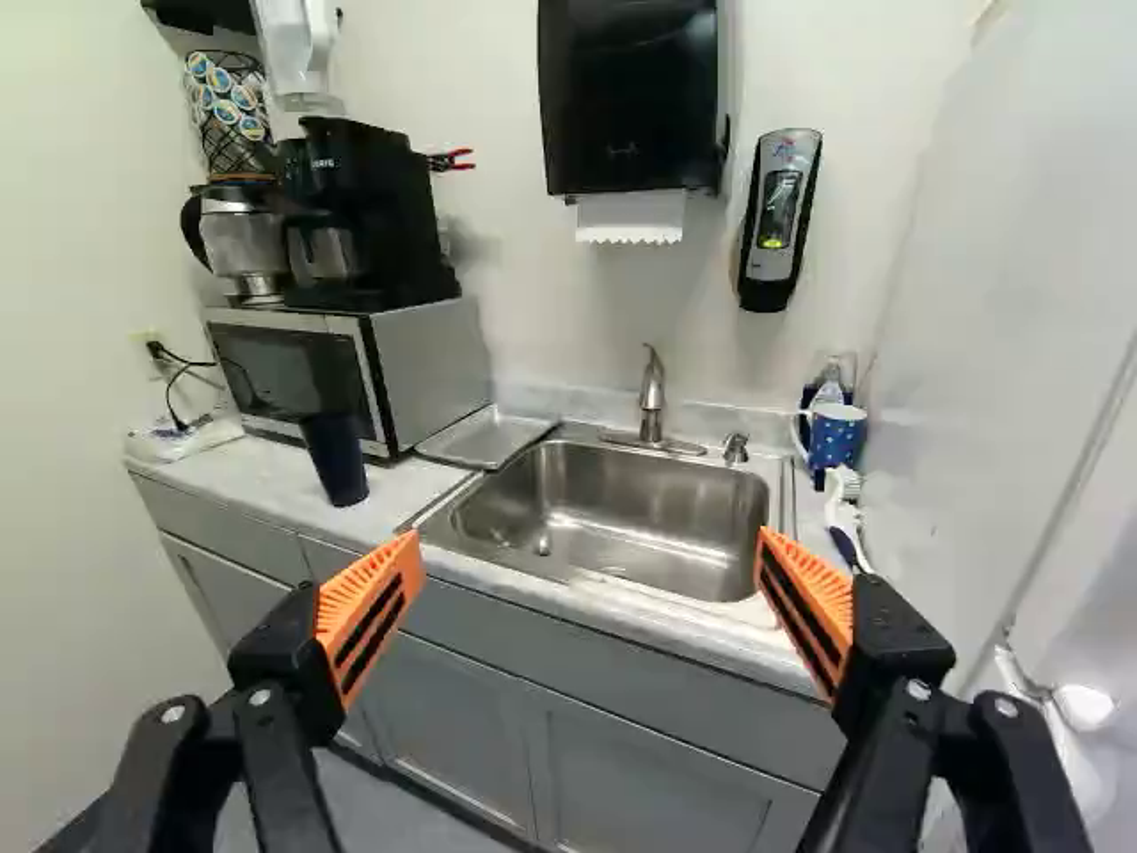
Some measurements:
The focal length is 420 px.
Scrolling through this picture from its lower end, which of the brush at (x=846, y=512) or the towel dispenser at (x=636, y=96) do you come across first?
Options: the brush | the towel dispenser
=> the brush
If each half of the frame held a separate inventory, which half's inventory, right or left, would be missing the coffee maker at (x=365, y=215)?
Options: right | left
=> right
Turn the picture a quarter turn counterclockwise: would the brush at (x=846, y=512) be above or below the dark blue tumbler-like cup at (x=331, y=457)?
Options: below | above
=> above
